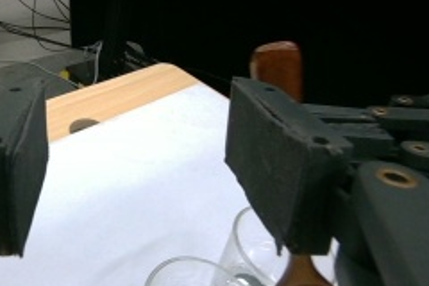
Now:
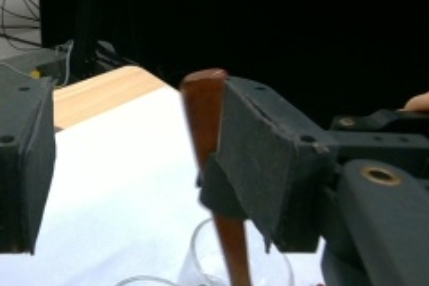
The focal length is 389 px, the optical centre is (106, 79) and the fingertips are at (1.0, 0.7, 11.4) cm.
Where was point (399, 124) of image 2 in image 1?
out of view
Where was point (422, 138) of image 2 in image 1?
out of view
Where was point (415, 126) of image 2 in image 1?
out of view
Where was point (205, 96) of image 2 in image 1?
[276, 66]
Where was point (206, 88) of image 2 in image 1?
[276, 58]
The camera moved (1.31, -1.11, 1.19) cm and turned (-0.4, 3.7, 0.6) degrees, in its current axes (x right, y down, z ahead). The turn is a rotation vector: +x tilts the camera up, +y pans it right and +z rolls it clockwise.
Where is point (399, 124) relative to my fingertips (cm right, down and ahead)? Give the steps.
In image 1: out of view, so can't triangulate
Depth by eye ≈ 16.2 cm
Right of the camera ≈ 12.4 cm
Down from the camera ≈ 1.9 cm
From the fingertips = (right, down, depth) - fingertips = (12.4, 1.9, 16.2) - (1.0, 0.7, 11.4) = (11.4, 1.2, 4.8) cm
Between the fingers? no
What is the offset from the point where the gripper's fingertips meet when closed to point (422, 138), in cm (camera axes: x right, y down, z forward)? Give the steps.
In image 1: out of view, so can't triangulate
Depth by eye ≈ 15.4 cm
Right of the camera ≈ 12.7 cm
Down from the camera ≈ 2.4 cm
From the fingertips = (right, down, depth) - fingertips = (12.7, 2.4, 15.4) - (1.0, 0.7, 11.4) = (11.7, 1.7, 4.0) cm
Between the fingers? no
